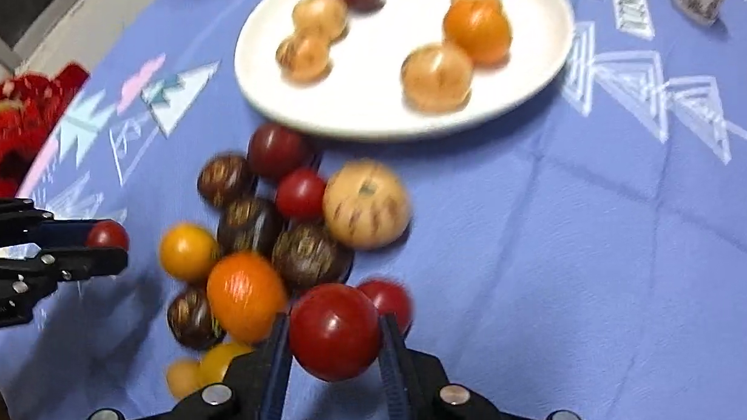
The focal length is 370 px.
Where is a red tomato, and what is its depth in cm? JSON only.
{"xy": [334, 325], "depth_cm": 10.6}
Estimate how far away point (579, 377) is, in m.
0.14
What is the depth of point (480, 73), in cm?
21.9
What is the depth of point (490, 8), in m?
0.19
